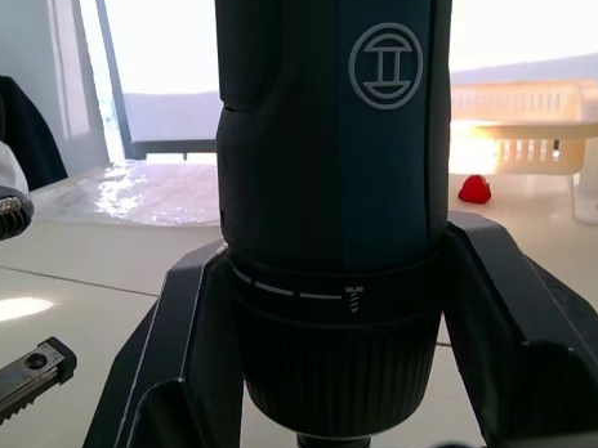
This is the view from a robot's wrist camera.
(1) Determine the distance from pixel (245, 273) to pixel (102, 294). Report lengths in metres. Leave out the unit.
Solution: 0.318
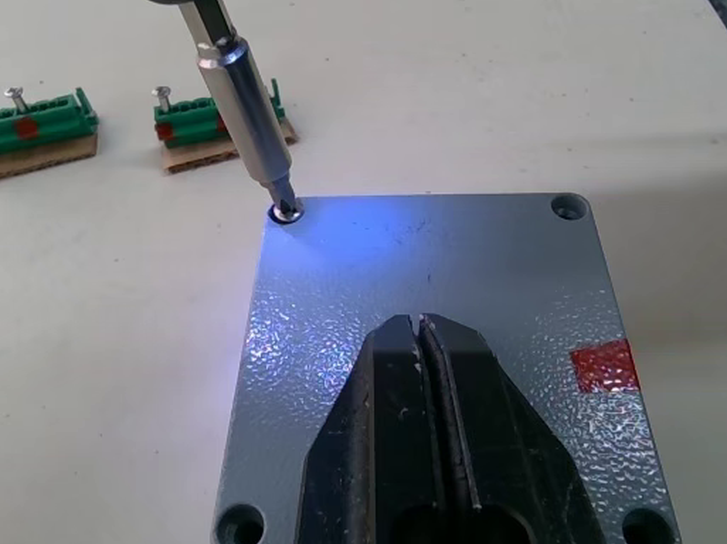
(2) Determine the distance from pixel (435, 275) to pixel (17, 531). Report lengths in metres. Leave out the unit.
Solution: 0.124
